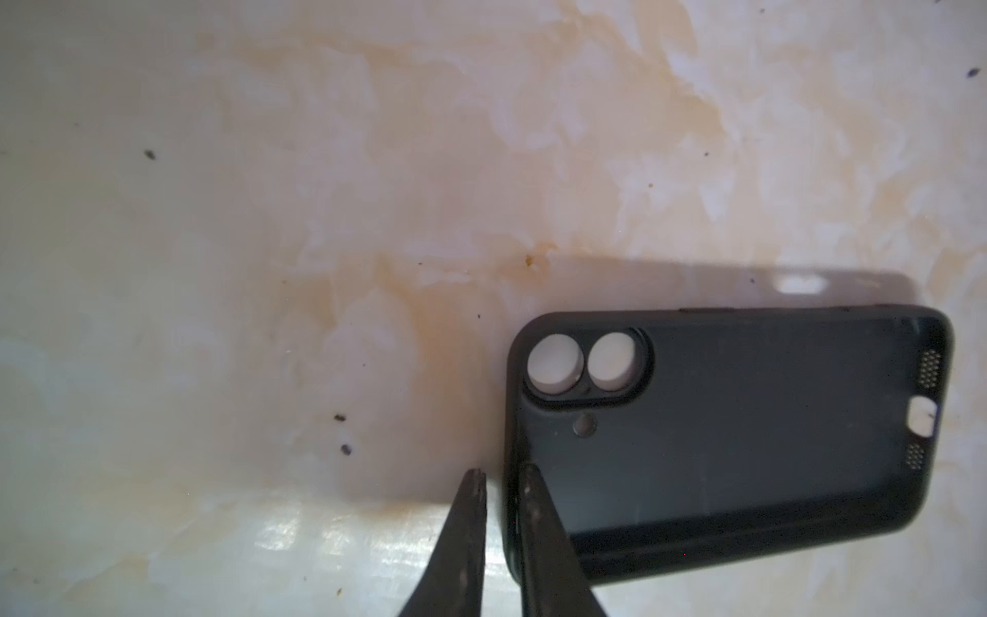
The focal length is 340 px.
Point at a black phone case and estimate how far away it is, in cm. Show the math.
Position in the image: (752, 451)
Endpoints: (725, 309), (730, 560)
Apparent size = √((730 − 725)² + (560 − 309)²) = 251 px
True size ≈ 7.5 cm
Depth = focal length × true size ÷ apparent size = 340 × 7.5 ÷ 251 = 10.2 cm
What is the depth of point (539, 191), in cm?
9.2
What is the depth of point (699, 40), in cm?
9.5
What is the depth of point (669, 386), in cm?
10.1
